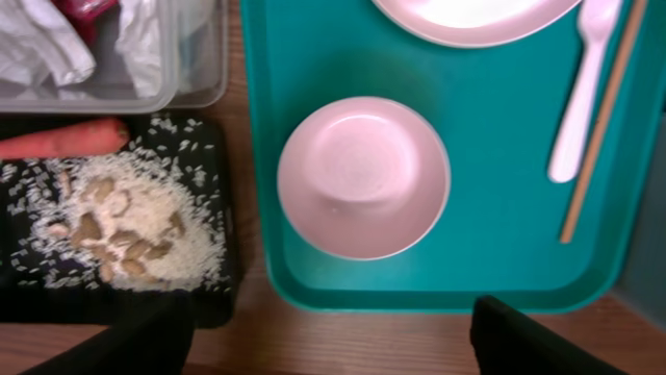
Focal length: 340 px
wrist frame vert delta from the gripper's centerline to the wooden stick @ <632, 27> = Up: 70 mm.
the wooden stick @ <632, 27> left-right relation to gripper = Right.
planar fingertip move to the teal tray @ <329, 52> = Left: 3 mm, up: 52 mm.
